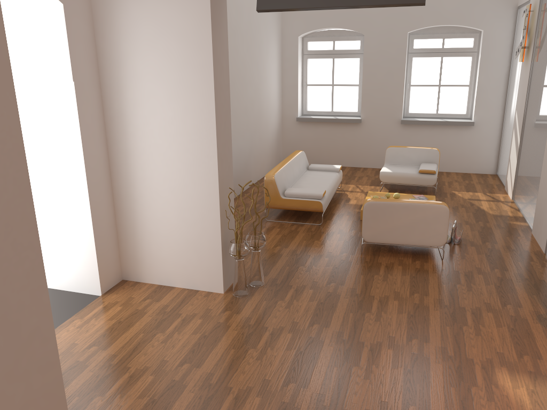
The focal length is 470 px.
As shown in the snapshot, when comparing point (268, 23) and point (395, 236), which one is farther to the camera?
point (268, 23)

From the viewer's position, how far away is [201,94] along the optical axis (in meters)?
4.04

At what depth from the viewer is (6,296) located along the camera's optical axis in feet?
6.84

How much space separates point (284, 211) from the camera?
23.0 feet

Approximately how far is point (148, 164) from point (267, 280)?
1.65 metres

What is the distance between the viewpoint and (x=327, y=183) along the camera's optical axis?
7.11 m

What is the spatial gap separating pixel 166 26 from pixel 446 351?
3438 mm

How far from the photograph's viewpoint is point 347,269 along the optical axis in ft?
16.6

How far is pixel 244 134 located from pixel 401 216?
142 inches

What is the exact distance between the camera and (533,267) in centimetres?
504

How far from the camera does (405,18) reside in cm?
880

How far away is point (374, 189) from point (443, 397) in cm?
527

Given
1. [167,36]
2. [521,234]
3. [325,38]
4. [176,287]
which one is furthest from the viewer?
[325,38]

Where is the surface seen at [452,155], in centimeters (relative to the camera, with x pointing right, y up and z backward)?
(349, 96, -924)

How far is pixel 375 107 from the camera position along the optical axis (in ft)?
30.9

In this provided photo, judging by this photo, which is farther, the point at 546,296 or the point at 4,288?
the point at 546,296

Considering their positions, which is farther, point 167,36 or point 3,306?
point 167,36

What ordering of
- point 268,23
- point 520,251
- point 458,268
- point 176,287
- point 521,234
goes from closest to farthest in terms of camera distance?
1. point 176,287
2. point 458,268
3. point 520,251
4. point 521,234
5. point 268,23

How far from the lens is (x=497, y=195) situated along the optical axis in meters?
7.70

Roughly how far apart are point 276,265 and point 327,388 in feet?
6.75

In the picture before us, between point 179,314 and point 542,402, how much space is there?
9.29 feet

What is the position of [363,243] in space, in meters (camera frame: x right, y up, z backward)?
(1.02, -0.43, -5.35)

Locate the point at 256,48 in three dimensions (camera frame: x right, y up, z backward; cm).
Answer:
(-30, 271, -818)
